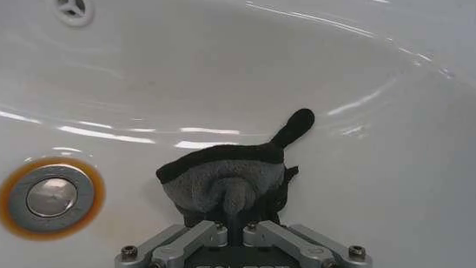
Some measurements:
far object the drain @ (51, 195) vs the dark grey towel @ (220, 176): drain
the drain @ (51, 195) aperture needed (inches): 2.4
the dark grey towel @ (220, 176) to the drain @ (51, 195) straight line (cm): 13.7
